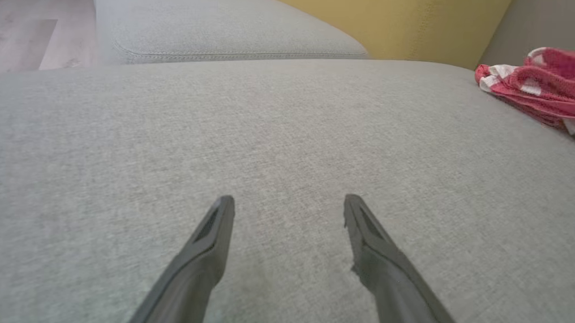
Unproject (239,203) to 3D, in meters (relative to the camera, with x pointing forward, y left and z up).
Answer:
(0.128, 0.022, -0.020)

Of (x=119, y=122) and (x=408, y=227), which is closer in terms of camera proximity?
(x=408, y=227)

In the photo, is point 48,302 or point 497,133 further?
point 497,133

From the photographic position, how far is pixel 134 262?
9.8cm

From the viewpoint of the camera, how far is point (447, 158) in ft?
0.626

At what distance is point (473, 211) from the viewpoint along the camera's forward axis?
152 millimetres

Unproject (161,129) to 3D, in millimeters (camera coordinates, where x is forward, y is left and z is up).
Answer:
(166, 75, 19)

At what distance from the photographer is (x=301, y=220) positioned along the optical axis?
0.126 m

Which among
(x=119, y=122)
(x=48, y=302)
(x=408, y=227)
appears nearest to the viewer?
(x=48, y=302)

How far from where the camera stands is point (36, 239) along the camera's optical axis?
0.099m

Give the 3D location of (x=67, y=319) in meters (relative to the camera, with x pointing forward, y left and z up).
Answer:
(0.080, 0.069, -0.049)

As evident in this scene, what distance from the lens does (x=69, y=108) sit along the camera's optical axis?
0.579ft

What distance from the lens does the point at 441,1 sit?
22.98 inches

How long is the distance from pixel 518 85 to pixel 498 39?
0.537 m

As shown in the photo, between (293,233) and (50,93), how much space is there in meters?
0.202

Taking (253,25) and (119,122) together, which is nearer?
(119,122)

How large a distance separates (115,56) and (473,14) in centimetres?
73.9

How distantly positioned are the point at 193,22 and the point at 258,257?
1.711 feet

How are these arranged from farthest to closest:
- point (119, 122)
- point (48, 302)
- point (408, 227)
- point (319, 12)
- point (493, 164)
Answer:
point (319, 12) → point (493, 164) → point (119, 122) → point (408, 227) → point (48, 302)

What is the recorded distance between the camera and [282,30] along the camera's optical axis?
57.4cm

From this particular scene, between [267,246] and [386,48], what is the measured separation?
688 mm

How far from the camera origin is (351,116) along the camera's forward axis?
0.217 metres

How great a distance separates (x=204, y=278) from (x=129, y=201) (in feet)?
0.218
